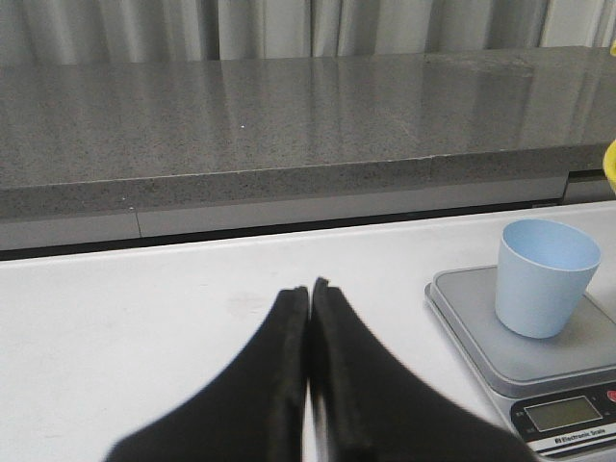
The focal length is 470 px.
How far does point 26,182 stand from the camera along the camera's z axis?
1.766ft

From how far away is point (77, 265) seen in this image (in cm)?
56.3

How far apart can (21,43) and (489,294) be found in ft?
3.577

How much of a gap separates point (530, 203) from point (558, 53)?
670 mm

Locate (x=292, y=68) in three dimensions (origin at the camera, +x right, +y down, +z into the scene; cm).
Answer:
(-3.7, -31.1, 104.4)

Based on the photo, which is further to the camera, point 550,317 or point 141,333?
point 141,333

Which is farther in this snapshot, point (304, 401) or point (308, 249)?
point (308, 249)

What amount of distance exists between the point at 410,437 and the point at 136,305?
1.596ft

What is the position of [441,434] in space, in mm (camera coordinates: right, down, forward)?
(17, 29, 61)

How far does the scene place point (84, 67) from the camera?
1036 mm

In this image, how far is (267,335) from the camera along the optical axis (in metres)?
0.096

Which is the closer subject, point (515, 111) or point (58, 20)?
point (515, 111)

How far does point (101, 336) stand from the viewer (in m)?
0.461

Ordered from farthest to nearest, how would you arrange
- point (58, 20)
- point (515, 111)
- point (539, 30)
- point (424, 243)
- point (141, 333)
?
1. point (539, 30)
2. point (58, 20)
3. point (515, 111)
4. point (424, 243)
5. point (141, 333)

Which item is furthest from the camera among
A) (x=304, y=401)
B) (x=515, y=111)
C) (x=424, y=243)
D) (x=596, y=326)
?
(x=515, y=111)

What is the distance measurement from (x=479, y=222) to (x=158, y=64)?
0.792 meters

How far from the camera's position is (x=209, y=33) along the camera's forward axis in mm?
1099

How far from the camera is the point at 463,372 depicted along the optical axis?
420 mm

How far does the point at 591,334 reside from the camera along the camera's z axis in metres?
0.411

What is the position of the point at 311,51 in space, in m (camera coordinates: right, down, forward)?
(0.006, -0.386, 1.156)

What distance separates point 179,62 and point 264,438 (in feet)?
3.777

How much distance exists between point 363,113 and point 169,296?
43.1 cm

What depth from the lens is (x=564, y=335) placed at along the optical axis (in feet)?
1.345
